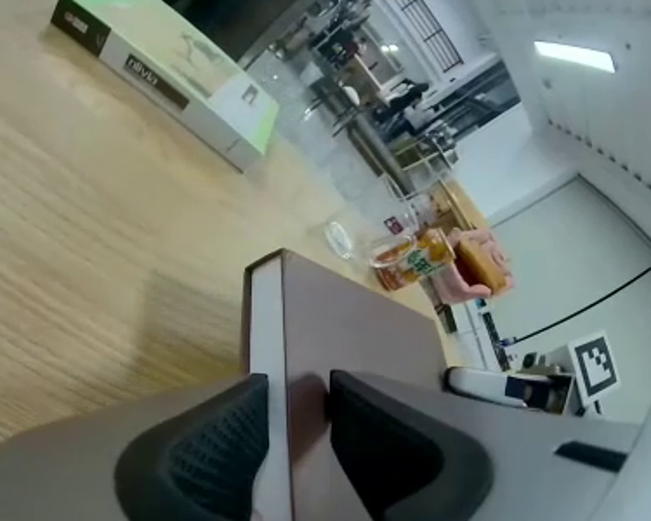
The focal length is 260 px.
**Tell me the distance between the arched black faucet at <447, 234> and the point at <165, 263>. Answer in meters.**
Arched black faucet not found

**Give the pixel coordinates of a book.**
<327, 329>

